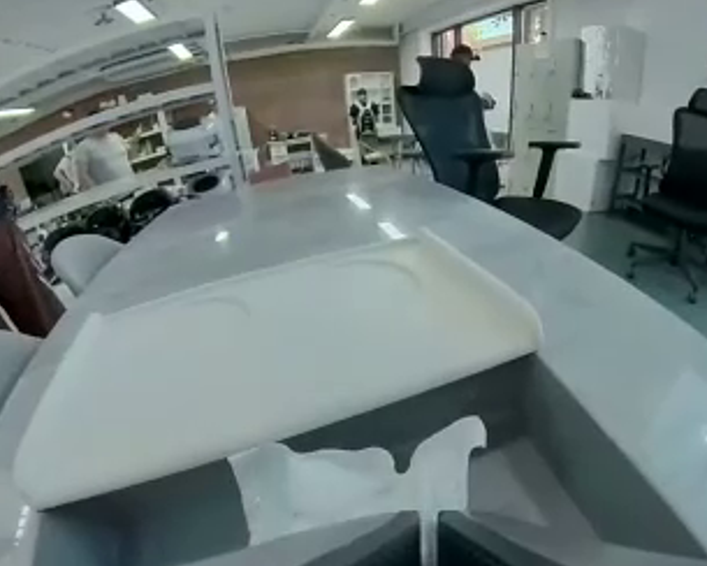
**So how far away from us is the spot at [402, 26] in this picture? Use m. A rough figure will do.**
4.77 m.

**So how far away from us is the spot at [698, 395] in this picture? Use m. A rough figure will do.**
0.16 m.

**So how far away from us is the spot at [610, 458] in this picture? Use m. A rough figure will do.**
0.11 m.

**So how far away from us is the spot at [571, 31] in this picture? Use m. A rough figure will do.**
2.87 m.

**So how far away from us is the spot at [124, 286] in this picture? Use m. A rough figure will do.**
0.49 m.

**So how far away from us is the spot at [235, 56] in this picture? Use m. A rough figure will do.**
4.92 m.

